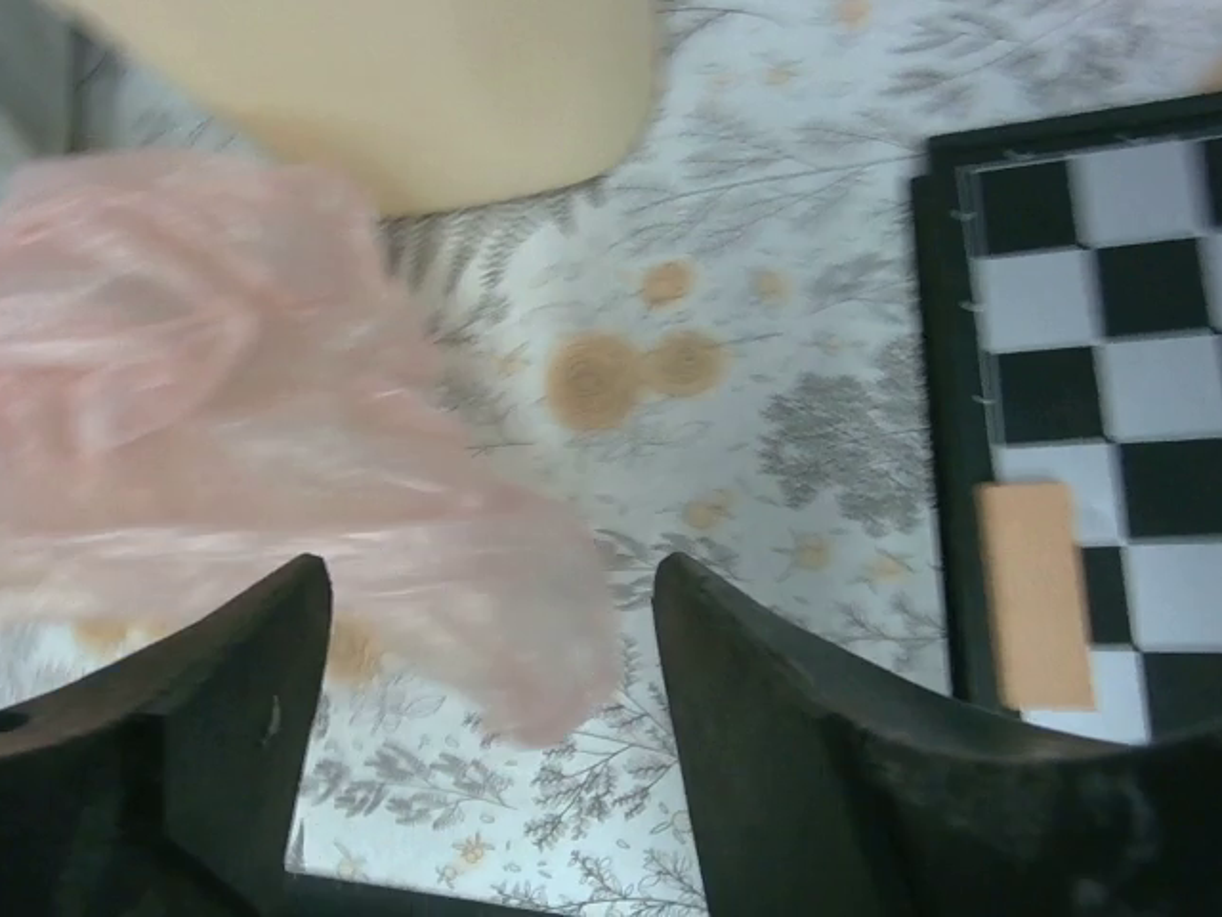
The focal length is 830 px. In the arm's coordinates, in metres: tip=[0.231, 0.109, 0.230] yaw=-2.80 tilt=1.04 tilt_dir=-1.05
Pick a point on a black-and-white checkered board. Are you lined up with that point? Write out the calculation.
Black-and-white checkered board: at (1129, 383)
Spot straight below the gripper: (650, 577)
Gap right in the image ≈ 0.173 m
Gap up in the image ≈ 0.066 m
Image right, in the arm's axes = (cos(yaw), sin(yaw)) = (cos(-2.80), sin(-2.80)) = (-0.942, -0.335)
Image up, in the arm's axes = (-sin(yaw), cos(yaw)) = (0.335, -0.942)
Move = gap right * image right + gap up * image up = 0.173 * (-0.942, -0.335) + 0.066 * (0.335, -0.942) = (-0.141, -0.120) m
Goal = tip + move = (0.231, 0.109) + (-0.141, -0.120) = (0.090, -0.011) m
Length of the move = sqrt((-0.141)^2 + (-0.120)^2) = 0.185 m
Lined up (within 0.02 m)? 0.185 >= 0.02, so no
